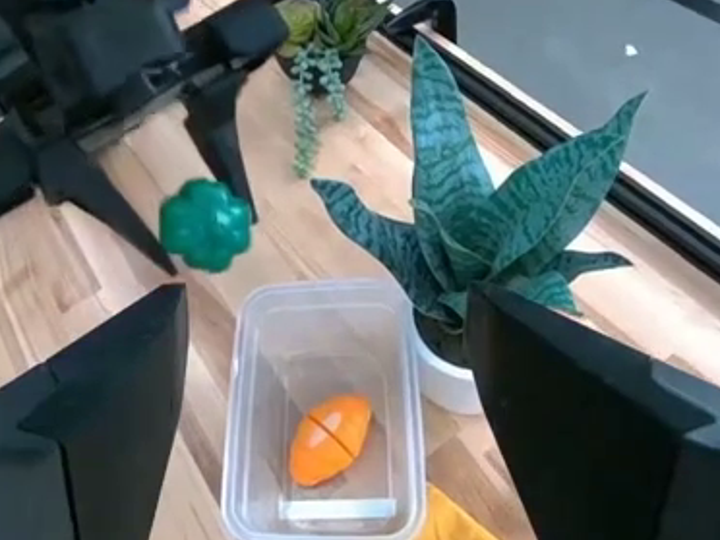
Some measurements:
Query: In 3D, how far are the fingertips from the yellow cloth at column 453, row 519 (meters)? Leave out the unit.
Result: 0.374
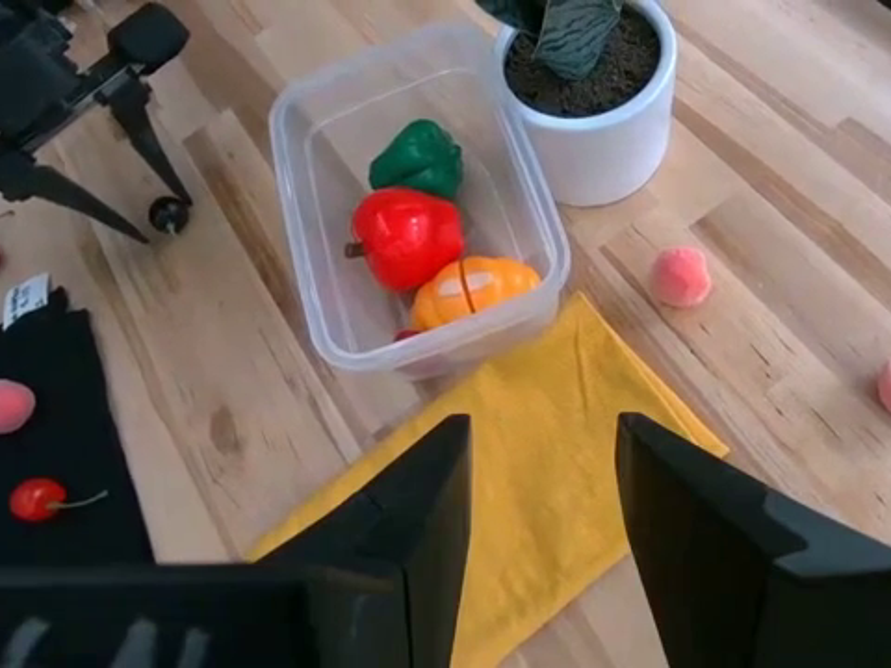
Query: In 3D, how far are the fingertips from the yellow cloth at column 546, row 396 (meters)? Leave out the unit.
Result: 0.208
